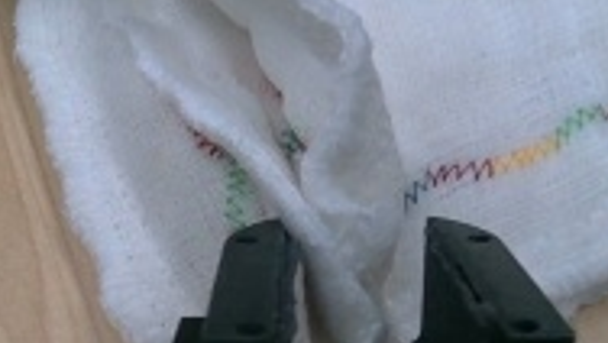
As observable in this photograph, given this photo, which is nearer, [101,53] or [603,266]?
[603,266]

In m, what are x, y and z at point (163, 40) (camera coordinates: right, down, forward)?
(-0.022, -0.021, 0.114)

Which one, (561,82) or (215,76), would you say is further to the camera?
(561,82)

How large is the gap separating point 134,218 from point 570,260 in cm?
7.6

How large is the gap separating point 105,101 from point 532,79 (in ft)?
0.268

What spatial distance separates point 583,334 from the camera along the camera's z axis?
0.131 m

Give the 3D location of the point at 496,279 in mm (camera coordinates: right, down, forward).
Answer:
(22, 13, 81)

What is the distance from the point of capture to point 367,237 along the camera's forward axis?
0.311 ft

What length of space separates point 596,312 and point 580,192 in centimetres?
2.5

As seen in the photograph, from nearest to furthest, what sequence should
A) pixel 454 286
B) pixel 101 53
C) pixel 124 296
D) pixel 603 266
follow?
pixel 454 286 → pixel 124 296 → pixel 603 266 → pixel 101 53

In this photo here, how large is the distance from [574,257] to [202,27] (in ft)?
0.248

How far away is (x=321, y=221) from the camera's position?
0.094 meters

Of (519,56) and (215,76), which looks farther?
(519,56)

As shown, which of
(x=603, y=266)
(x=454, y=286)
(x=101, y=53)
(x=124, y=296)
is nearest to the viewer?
(x=454, y=286)

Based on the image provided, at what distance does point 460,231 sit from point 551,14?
0.213 feet

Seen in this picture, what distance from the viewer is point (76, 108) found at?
142 millimetres

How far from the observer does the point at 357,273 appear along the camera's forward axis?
0.094 m

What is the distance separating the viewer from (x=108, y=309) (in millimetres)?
104

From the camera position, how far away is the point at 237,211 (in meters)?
0.105

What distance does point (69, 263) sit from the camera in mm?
136

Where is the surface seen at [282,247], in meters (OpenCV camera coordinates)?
(-0.003, 0.010, 0.090)

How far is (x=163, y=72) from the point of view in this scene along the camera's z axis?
0.108 metres

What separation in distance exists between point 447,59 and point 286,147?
1.82 inches
